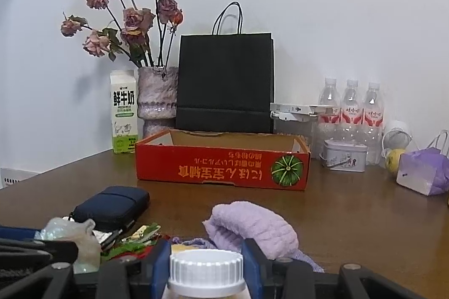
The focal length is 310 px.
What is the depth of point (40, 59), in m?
1.081
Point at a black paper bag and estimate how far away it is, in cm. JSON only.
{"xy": [225, 80], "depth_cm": 77.4}
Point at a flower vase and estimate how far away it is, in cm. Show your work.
Position in the image: (157, 84)
Opposite edges: (137, 101), (176, 102)
Size in pixels = √((176 − 137)² + (102 − 101)²) = 39 px
Actual size ≈ 10.8 cm
Depth = focal length × actual size / size in pixels = 310 × 10.8 / 39 = 85.8 cm
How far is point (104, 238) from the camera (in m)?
0.334
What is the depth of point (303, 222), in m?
0.423
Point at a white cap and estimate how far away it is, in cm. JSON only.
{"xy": [204, 272], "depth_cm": 12.3}
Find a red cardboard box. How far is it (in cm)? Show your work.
Position in the image: (274, 161)
Opposite edges: (135, 152), (309, 163)
Size in pixels = √((309 − 135)² + (163 − 152)²) = 174 px
Actual size ≈ 32.2 cm
Depth = focal length × actual size / size in pixels = 310 × 32.2 / 174 = 57.4 cm
